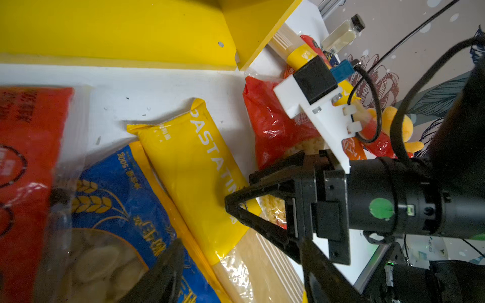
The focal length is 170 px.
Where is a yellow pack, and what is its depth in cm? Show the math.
Pixel: (187, 150)
Edge pixels: (169, 121), (241, 237)
Size in the image = sqrt((241 - 169)^2 + (237 - 121)^2) = 137 px
Real size ≈ 13.8 cm
Depth = focal length * real size / size in the image = 170 * 13.8 / 137 = 17.1 cm
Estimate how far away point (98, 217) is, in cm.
11.6
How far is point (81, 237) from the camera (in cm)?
10.8
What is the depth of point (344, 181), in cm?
11.2
